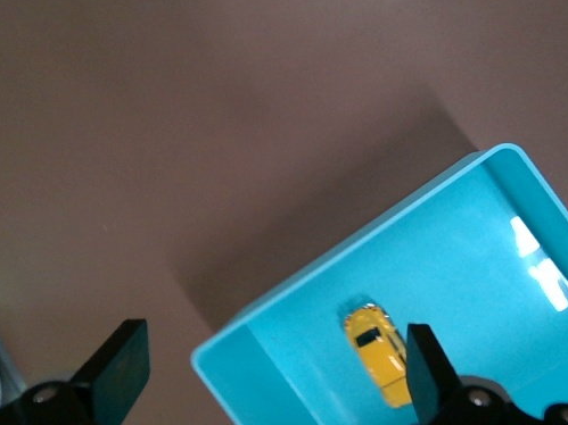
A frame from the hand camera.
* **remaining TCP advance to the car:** 24 cm
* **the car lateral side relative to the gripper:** right
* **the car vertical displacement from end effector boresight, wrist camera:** down by 12 cm
